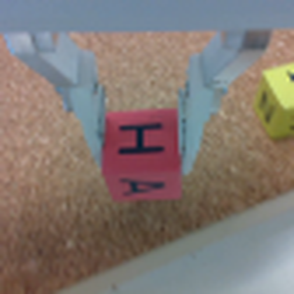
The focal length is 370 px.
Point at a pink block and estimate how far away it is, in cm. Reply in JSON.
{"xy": [141, 159], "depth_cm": 18.2}
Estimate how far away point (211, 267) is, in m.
0.319
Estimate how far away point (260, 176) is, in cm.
24.3
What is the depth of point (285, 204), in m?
0.251
